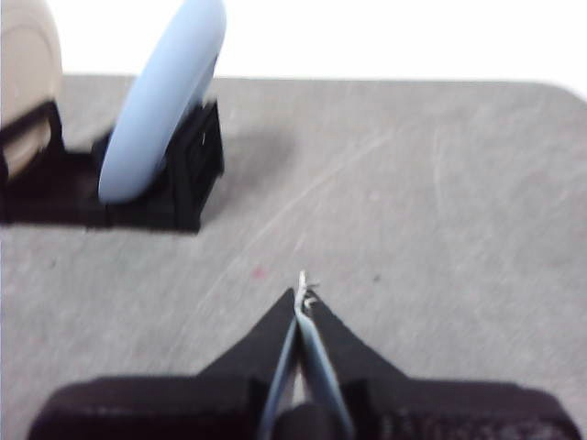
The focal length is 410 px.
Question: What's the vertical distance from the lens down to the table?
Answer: 8.4 inches

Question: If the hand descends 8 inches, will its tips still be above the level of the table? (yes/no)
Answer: no

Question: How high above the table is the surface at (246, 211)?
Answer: 0.0 inches

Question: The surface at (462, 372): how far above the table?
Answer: 0.0 inches

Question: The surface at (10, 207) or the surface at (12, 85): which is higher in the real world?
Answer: the surface at (12, 85)

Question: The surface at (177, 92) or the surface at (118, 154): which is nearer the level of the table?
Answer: the surface at (118, 154)

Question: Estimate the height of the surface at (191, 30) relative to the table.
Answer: 6.3 inches

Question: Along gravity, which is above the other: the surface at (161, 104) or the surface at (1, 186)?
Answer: the surface at (161, 104)

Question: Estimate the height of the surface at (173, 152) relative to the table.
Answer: 3.0 inches

